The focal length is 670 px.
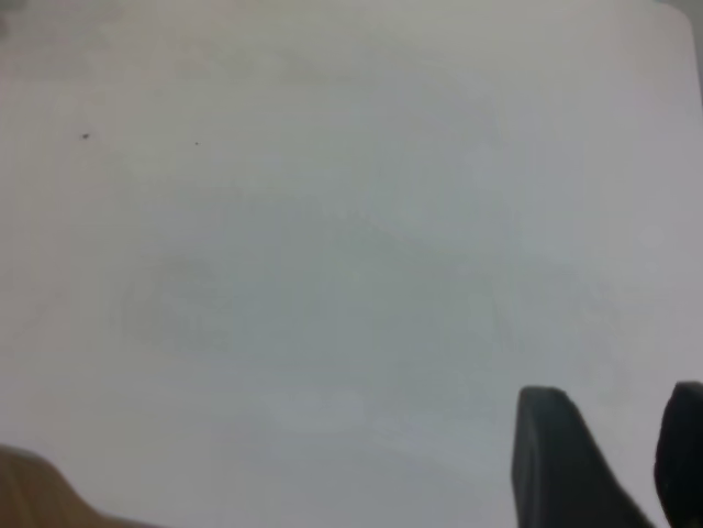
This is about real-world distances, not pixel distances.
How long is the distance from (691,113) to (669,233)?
0.14 m

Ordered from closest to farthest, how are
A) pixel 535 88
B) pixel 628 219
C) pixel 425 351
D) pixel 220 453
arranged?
pixel 220 453, pixel 425 351, pixel 628 219, pixel 535 88

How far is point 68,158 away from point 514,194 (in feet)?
1.16

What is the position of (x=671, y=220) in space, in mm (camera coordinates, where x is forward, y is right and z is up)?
(544, 263, 40)

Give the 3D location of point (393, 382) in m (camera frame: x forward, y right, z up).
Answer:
(0.451, 0.033, -0.076)

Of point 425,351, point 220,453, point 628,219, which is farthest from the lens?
point 628,219

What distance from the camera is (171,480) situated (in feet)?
1.34

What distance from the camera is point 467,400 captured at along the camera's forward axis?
450mm

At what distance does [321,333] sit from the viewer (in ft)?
1.52

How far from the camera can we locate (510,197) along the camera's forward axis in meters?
0.54

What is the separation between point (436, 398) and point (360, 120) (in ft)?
0.82

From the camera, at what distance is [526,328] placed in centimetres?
48.2

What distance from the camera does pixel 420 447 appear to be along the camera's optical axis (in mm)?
430

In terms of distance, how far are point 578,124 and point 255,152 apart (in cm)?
28.3

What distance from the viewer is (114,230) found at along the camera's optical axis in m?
0.49

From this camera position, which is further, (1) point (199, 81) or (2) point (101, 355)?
(1) point (199, 81)

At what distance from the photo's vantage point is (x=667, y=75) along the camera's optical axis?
633mm

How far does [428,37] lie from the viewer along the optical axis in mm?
630

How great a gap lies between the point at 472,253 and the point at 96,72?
1.149ft

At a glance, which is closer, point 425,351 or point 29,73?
point 425,351

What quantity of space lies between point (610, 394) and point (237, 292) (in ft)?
0.88

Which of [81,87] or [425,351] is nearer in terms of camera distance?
[425,351]

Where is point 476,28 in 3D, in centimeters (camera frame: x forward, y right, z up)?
(64.3, 12.5, 23.1)
